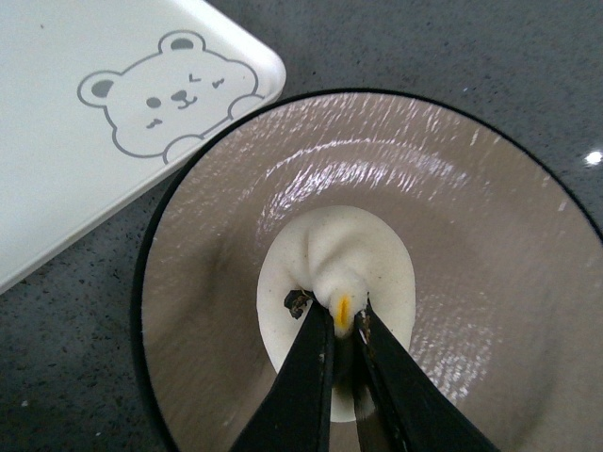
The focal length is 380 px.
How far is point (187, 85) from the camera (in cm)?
25.9
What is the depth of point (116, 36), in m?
0.279
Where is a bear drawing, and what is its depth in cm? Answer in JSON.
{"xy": [179, 93], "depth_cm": 25.4}
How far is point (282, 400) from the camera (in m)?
0.064
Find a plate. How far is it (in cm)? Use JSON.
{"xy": [505, 250], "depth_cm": 18.1}
